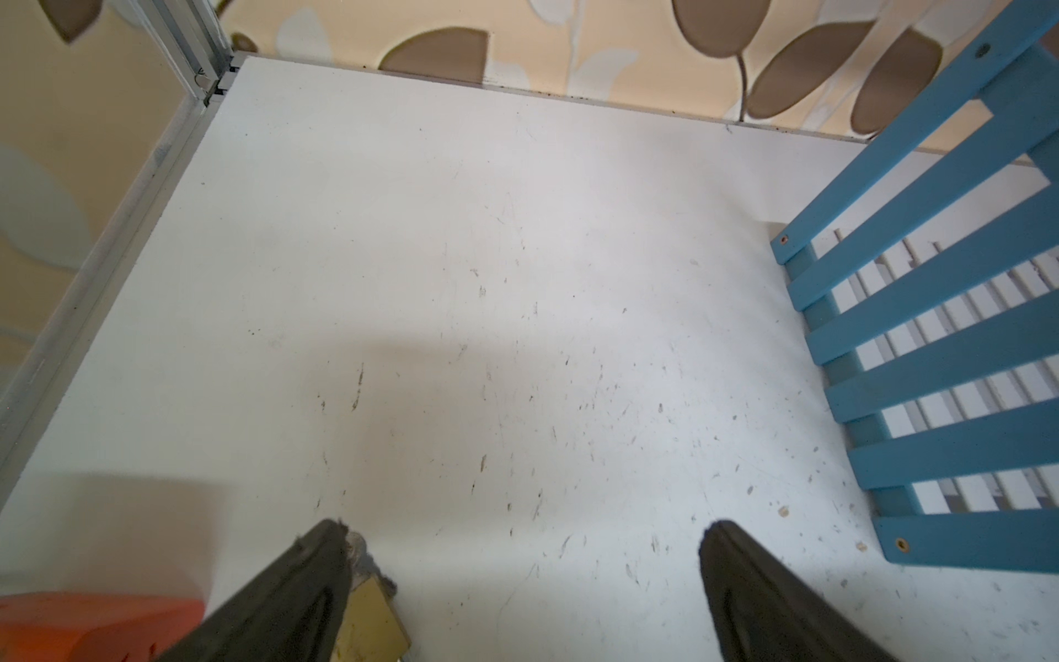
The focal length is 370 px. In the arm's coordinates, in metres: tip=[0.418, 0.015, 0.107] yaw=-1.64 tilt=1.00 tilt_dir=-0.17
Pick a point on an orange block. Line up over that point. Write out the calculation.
Orange block: pixel (119, 619)
Where the gripper would land: (498, 547)
Offset right in the image ≈ -0.119 m
Offset up in the image ≈ -0.019 m
Image right, in the arm's axes = (cos(yaw), sin(yaw)) = (cos(-1.64), sin(-1.64)) = (-0.069, -0.998)
Image up, in the arm's axes = (-sin(yaw), cos(yaw)) = (0.998, -0.069)
Move = offset right × image right + offset up × image up = -0.119 × (-0.069, -0.998) + (-0.019) × (0.998, -0.069) = (-0.011, 0.120) m
Goal = tip + move = (0.418, 0.015) + (-0.011, 0.120) = (0.407, 0.135) m
Length of the move = √((-0.011)² + 0.120²) = 0.121 m
Lined up already (within 0.02 m)? 0.121 ≥ 0.02, so no
